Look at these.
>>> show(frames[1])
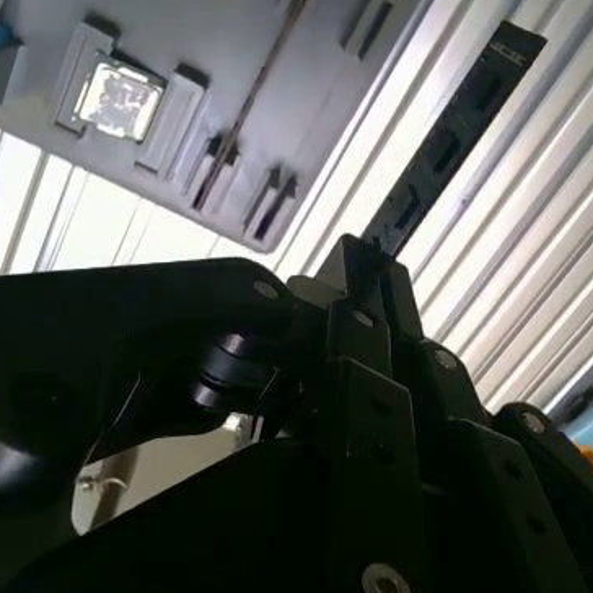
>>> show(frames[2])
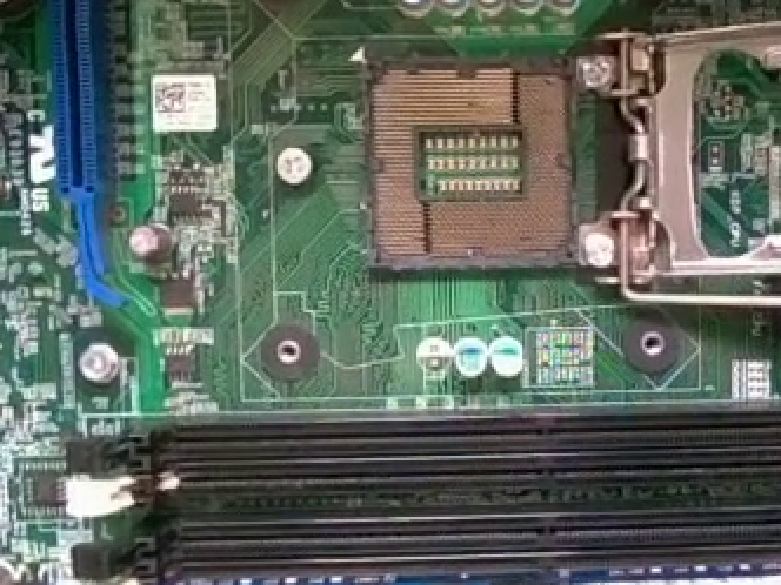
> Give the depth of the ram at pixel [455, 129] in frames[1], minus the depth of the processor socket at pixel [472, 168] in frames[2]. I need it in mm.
-51 millimetres.
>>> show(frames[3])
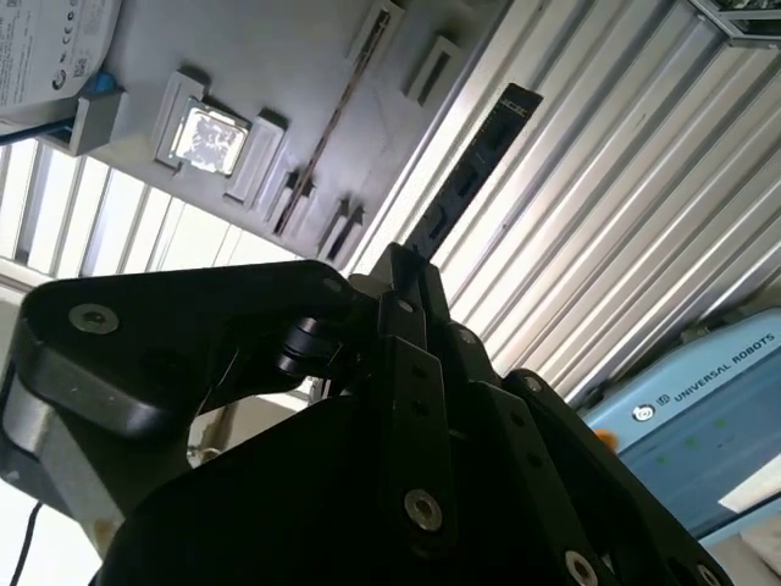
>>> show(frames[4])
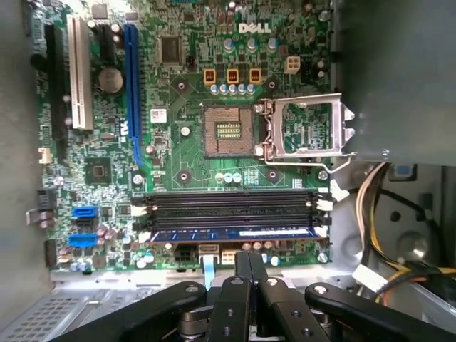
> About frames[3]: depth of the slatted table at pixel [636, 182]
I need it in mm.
Roughly 313 millimetres.
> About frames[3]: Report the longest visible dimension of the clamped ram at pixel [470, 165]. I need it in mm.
Roughly 56 millimetres.
